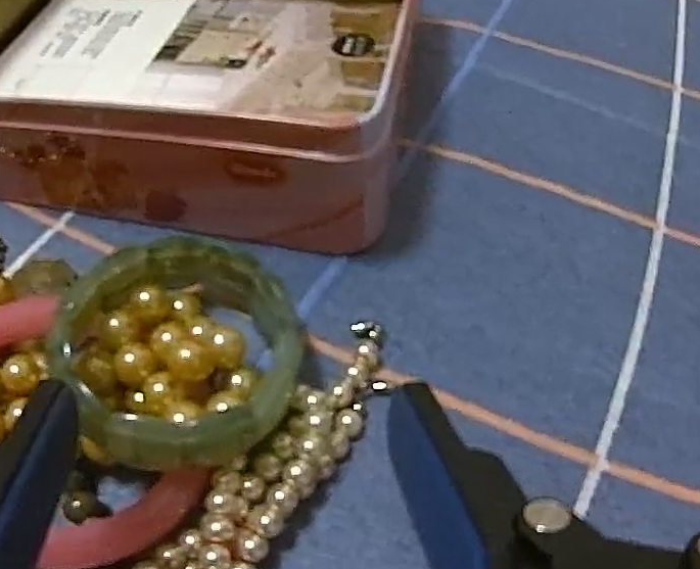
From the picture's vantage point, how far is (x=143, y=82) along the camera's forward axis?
24.2 centimetres

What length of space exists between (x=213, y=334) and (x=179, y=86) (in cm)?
13.9

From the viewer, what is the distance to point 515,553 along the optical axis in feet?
0.250

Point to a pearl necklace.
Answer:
(244, 551)

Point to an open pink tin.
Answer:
(162, 173)

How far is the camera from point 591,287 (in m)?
0.182

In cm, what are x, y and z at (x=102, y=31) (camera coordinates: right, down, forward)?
(-11.8, -12.5, 27.1)

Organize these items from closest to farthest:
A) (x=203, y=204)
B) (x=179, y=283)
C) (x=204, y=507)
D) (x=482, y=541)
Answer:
1. (x=482, y=541)
2. (x=204, y=507)
3. (x=179, y=283)
4. (x=203, y=204)

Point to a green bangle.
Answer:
(178, 346)

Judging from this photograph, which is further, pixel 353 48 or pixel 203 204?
pixel 353 48

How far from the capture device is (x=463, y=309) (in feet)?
0.584

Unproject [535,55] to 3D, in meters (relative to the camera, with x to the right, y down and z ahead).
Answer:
(0.086, -0.098, 0.255)

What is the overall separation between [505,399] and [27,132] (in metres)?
0.162

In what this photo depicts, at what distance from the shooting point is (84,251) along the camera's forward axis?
0.622ft

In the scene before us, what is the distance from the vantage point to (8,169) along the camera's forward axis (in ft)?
0.616

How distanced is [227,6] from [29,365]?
0.208 meters

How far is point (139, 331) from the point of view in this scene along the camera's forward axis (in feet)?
0.481

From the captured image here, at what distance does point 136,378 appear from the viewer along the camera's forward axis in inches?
5.47

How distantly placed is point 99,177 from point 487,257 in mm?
123
